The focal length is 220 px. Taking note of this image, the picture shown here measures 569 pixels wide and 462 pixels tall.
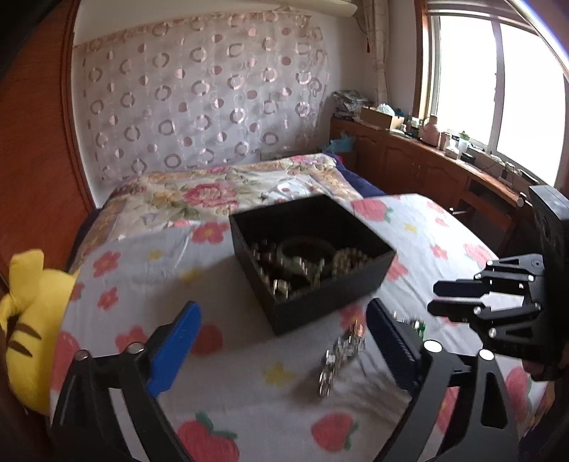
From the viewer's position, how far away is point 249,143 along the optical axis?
6.094 feet

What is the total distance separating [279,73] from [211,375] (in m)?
2.09

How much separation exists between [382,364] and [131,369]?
0.18 meters

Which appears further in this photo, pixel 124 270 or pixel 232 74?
pixel 232 74

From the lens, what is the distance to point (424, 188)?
1.23 meters

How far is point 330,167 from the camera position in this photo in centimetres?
119.9

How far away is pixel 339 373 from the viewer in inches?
5.97

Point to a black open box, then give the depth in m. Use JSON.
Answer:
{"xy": [320, 305], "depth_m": 0.174}

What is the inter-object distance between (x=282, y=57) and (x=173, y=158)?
52.18 inches

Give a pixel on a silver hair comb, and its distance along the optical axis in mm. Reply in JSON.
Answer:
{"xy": [341, 355], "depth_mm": 154}

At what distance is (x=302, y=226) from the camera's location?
0.903 ft

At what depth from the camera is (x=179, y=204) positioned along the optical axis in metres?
0.87

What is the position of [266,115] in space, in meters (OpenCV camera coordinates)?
(-0.162, -1.141, 1.740)

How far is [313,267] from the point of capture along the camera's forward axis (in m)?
0.21

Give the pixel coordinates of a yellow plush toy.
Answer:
(25, 320)

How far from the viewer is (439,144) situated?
3.937ft

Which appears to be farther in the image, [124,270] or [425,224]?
[425,224]

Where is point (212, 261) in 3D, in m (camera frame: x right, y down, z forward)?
(-0.086, 0.023, 0.252)

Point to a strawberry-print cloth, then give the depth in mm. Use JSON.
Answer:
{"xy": [248, 391], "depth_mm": 139}

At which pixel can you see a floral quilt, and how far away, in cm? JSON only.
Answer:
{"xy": [213, 192], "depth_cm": 99.0}

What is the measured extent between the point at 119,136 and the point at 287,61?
1600 millimetres

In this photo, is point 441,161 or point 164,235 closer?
point 164,235
